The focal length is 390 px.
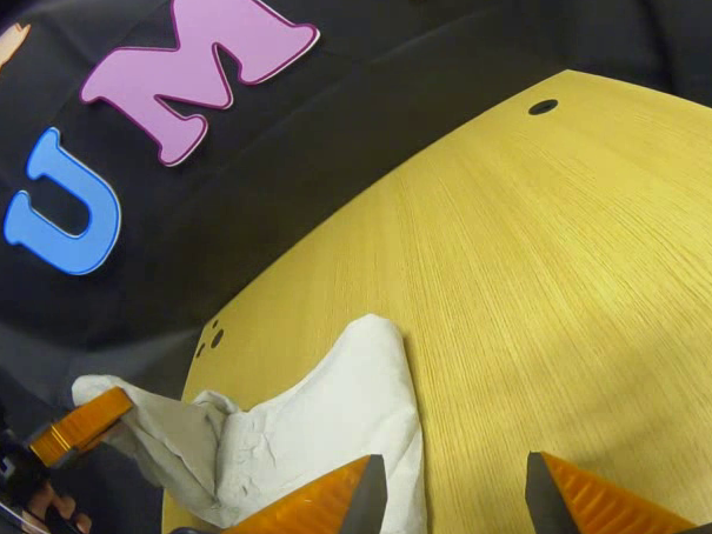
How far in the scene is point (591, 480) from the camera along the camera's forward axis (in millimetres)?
90

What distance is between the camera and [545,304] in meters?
0.274

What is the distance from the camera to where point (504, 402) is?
24.0cm

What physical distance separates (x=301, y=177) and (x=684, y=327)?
26.94 inches

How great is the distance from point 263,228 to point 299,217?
0.273 ft

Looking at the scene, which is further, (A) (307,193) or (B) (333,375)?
(A) (307,193)

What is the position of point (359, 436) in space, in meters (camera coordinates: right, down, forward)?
(-0.004, 0.162, 0.291)

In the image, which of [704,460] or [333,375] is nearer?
[704,460]

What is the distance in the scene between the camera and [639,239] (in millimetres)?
242

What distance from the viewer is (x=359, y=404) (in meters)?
0.311

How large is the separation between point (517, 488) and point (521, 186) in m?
0.370

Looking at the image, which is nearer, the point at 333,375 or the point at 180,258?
the point at 333,375

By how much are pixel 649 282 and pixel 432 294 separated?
22.2 centimetres

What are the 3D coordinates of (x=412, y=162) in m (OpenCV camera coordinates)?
(0.103, -0.235, 0.715)

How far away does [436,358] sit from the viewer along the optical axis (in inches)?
12.80

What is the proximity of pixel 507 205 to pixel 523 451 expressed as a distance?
1.015 feet

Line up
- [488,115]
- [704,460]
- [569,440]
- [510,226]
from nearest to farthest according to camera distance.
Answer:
[704,460] < [569,440] < [510,226] < [488,115]

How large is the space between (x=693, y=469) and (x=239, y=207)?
2.633 feet

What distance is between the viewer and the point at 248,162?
0.680 metres

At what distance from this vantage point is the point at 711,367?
0.139m

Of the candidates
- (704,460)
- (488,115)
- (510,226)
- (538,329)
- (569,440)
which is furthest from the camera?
(488,115)

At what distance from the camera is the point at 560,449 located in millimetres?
183

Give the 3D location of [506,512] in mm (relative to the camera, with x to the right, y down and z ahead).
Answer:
(87, 179, 179)
